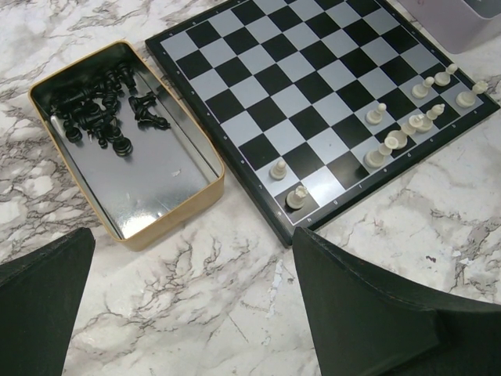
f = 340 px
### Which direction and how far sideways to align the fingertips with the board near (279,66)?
right by 89 millimeters

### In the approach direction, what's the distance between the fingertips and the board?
267 millimeters

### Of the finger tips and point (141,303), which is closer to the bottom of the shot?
point (141,303)

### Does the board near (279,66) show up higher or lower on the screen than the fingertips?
higher

